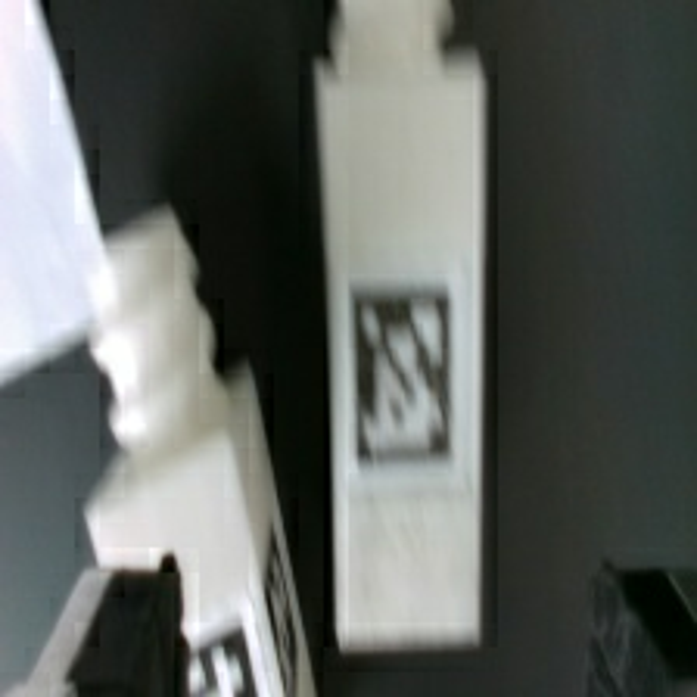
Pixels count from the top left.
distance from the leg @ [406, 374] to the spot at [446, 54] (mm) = 50
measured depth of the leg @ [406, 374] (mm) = 101
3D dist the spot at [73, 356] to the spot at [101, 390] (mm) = 8
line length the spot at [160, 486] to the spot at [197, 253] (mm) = 37
